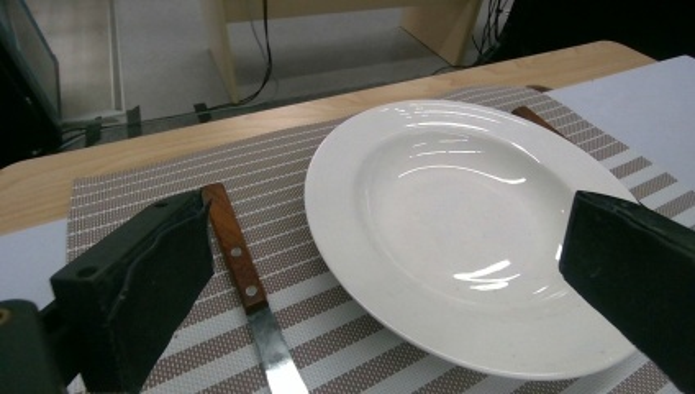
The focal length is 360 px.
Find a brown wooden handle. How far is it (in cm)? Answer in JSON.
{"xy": [223, 217], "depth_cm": 22.6}
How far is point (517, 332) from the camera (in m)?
0.173
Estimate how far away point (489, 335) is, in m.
0.169
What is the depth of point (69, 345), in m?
0.057
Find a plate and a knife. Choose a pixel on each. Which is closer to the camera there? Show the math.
Plate: pixel (445, 183), depth: about 26.8 cm
Knife: pixel (282, 376), depth: about 17.4 cm
Depths: 17.4 < 26.8
Closer: knife
